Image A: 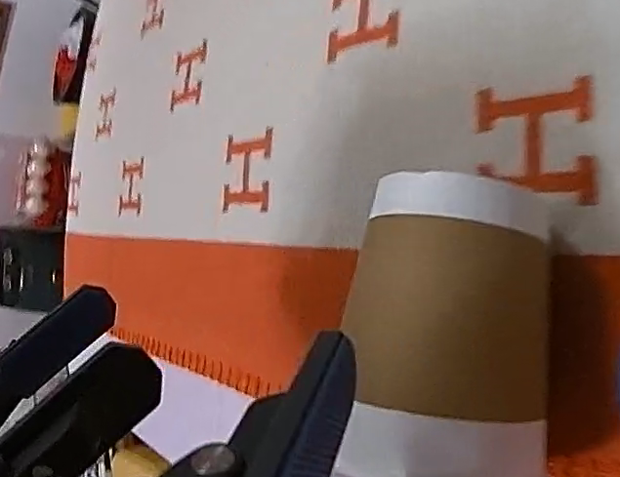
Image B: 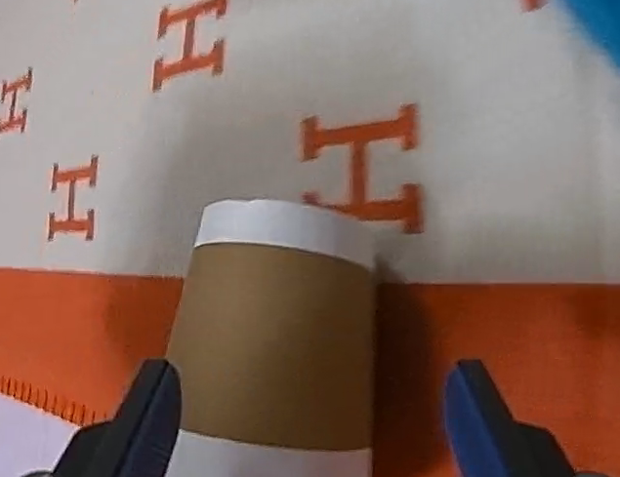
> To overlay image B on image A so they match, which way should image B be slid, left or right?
right
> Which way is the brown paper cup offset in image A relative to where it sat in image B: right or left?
right
